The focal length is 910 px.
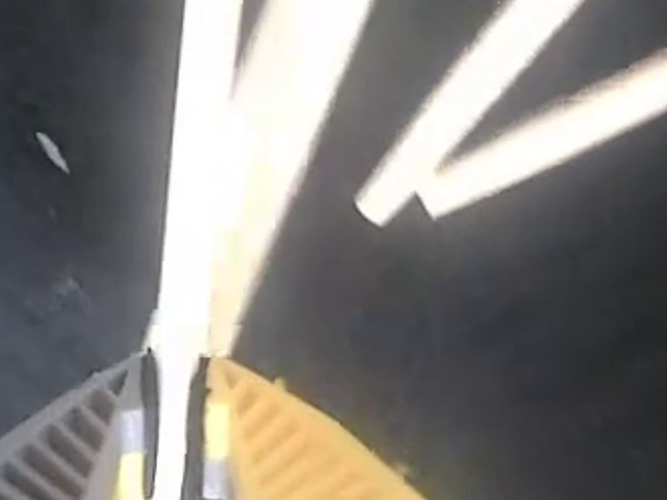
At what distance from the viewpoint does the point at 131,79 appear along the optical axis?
0.12 metres

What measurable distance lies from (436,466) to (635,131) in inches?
2.53

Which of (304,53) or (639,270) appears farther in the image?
(639,270)

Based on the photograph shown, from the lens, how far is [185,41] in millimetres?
113

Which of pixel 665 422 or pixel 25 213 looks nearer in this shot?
pixel 25 213

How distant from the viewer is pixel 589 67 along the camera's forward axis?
5.00 inches

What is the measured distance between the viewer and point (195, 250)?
0.414ft

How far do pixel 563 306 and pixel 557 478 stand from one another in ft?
0.12

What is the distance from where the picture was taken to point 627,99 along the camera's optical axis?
0.13 m

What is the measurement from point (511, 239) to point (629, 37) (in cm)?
3.2

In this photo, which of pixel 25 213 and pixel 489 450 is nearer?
pixel 25 213

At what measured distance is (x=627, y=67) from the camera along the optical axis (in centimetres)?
12.8

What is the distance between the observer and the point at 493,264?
0.460ft

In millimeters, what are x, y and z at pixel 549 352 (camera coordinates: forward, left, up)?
(150, -34, -16)

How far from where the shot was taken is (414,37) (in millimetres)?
121

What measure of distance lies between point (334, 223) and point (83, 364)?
4.4cm

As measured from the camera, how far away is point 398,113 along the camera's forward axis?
4.97 inches

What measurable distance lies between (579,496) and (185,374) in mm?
77

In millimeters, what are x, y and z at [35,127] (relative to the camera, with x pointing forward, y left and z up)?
(118, 39, 16)

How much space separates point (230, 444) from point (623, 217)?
0.07 meters

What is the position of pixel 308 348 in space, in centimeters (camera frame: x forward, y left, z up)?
(14.3, 0.4, -1.5)
